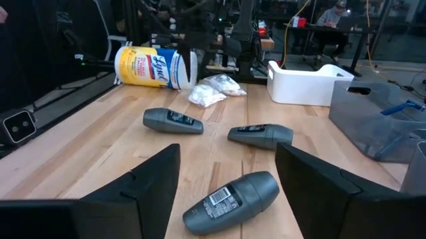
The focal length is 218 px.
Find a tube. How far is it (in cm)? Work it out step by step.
Location: (231, 195)
Edge pixels: (222, 186), (240, 223)
Size in the image = √((240 − 222)² + (223 − 186)²) = 41 px
Actual size ≈ 4.3 cm
Distance = focal length × actual size / size in the image = 218 × 4.3 / 41 = 22.9 cm
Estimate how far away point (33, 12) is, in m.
2.330
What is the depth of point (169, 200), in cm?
8.8
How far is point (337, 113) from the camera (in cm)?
45.6
